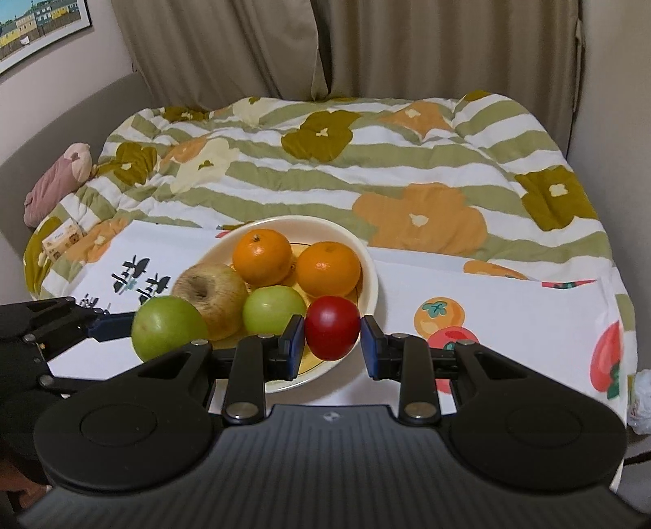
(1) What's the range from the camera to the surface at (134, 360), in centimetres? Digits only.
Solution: 26.5
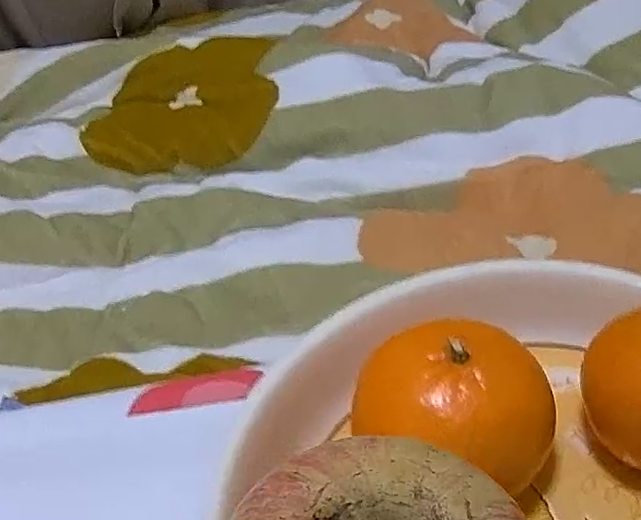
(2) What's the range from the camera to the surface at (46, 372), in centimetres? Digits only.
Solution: 56.5
